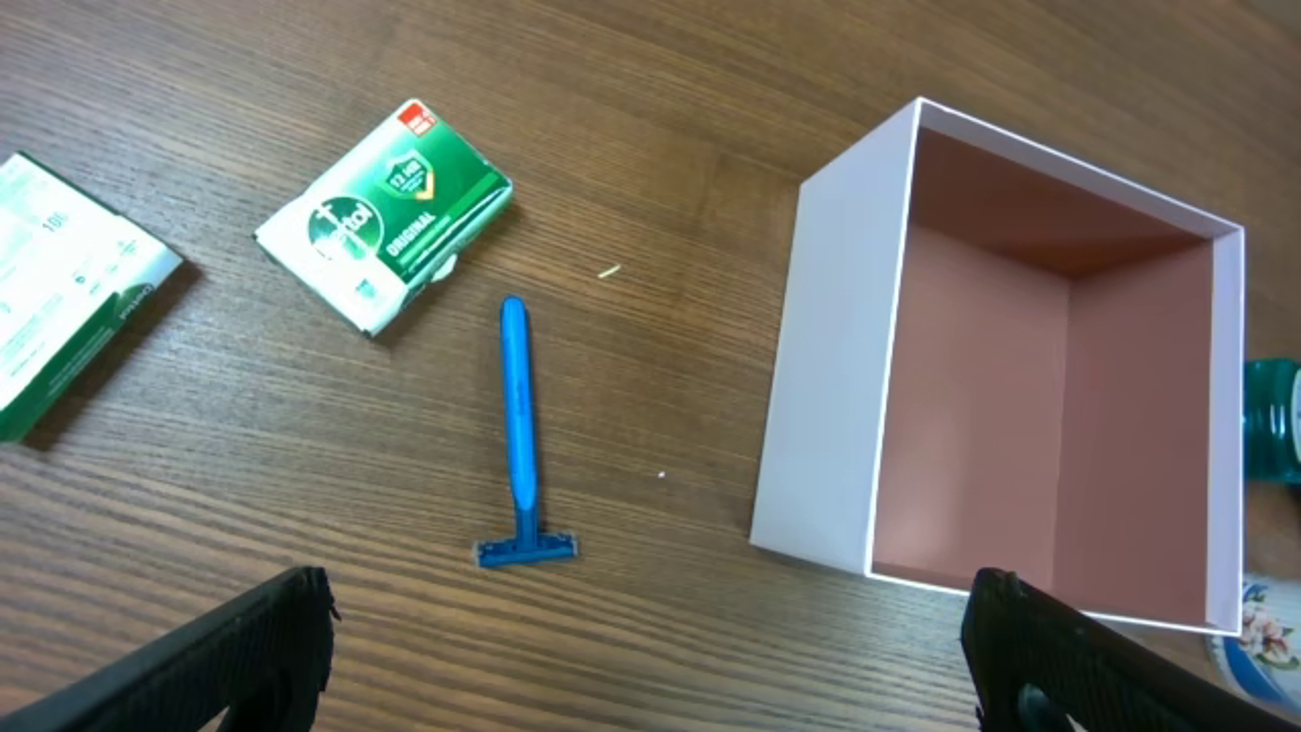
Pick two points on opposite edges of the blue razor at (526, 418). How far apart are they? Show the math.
True size ≈ 10.9 cm
Opposite edges: (526, 308), (526, 562)
Size in pixels = 562 − 308 = 254 px
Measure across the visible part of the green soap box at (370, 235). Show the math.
True size ≈ 8.5 cm
Opposite edges: (312, 286), (472, 148)
Size in pixels = √((472 − 312)² + (286 − 148)²) = 211 px
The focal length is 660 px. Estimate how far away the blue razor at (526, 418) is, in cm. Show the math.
Distance = focal length × true size / size in pixels = 660 × 10.9 / 254 = 28.3 cm
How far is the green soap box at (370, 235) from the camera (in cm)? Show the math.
Distance = focal length × true size / size in pixels = 660 × 8.5 / 211 = 26.6 cm
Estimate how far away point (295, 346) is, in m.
0.27
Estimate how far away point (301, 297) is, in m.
0.27
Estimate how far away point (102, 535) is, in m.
0.24
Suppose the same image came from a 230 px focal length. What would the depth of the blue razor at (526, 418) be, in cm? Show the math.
Distance = focal length × true size / size in pixels = 230 × 10.9 / 254 = 9.9 cm
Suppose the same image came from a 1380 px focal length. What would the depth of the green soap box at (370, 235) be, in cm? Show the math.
Distance = focal length × true size / size in pixels = 1380 × 8.5 / 211 = 55.6 cm
